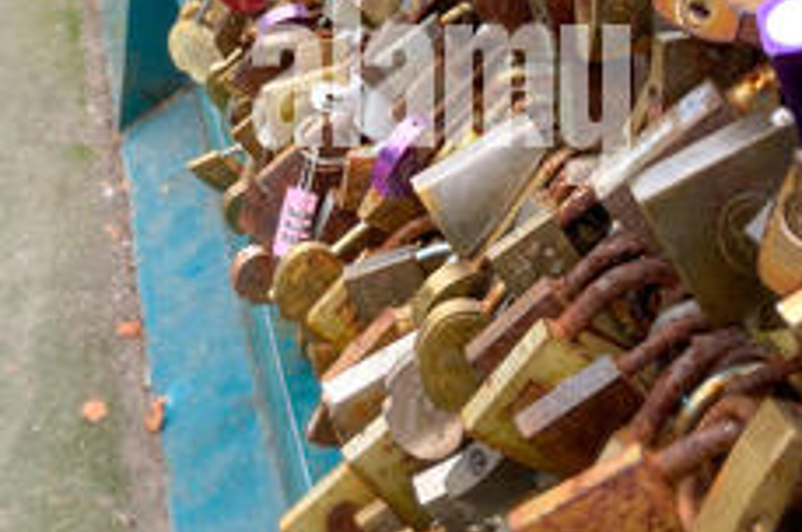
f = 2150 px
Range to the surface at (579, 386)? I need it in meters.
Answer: 0.467 meters
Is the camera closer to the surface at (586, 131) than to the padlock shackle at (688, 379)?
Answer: no
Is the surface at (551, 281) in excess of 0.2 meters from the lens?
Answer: yes
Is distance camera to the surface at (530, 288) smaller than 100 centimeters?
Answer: yes
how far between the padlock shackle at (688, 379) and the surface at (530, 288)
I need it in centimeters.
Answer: 6.7 centimeters
